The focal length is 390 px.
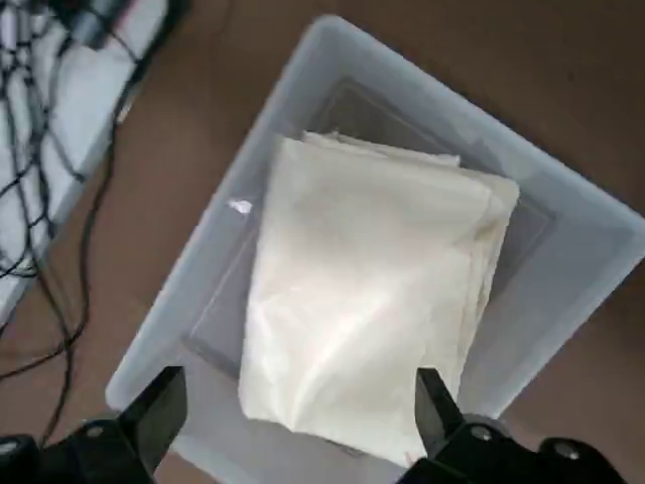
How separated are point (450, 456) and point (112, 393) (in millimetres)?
294

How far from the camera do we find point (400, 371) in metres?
0.300

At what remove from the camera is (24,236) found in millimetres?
394

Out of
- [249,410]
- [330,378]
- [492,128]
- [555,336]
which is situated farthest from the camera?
[249,410]

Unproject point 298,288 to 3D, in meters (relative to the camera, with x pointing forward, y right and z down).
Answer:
(0.298, -0.019, 0.031)

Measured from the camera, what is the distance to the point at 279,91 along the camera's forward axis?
0.250 meters

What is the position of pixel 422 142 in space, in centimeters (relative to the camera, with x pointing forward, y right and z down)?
(33.6, 8.5, -9.0)

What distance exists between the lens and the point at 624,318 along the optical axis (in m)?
0.337

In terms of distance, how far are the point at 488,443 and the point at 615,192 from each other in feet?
1.042

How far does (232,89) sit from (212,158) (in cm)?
6.4

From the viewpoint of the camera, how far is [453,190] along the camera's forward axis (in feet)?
0.885

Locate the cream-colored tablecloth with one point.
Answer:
(353, 292)

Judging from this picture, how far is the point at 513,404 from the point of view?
36.4 cm

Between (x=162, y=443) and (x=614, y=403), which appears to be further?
(x=614, y=403)

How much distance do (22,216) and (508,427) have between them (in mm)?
519

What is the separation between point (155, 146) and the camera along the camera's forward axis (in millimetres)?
365

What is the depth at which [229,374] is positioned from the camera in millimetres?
398

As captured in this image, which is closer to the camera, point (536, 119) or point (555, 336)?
point (555, 336)
